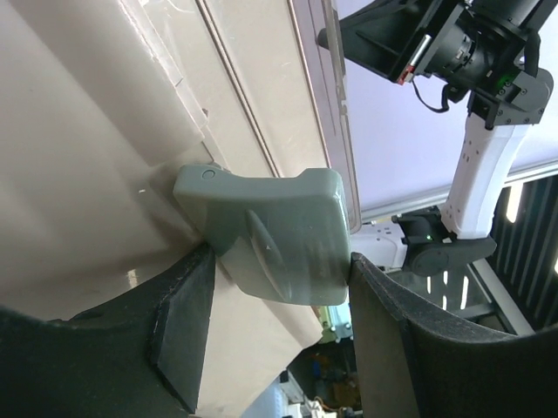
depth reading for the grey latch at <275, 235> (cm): 12.7
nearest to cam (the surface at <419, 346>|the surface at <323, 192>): surface at <419, 346>
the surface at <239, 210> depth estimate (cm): 11.9
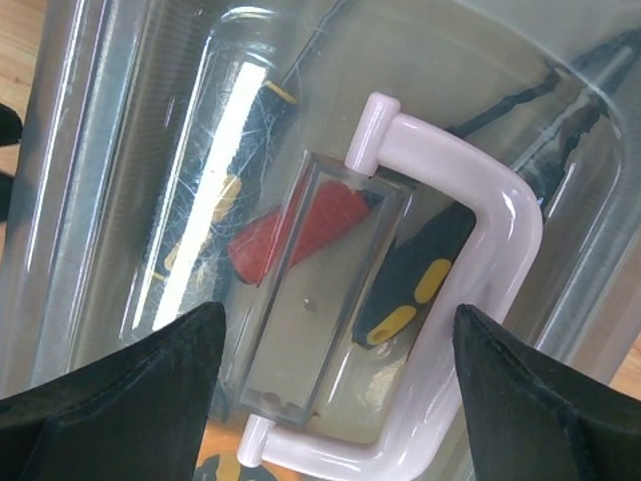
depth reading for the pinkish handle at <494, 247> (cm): 14.2
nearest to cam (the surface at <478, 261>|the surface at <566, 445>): surface at <566, 445>
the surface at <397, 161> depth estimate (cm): 14.0
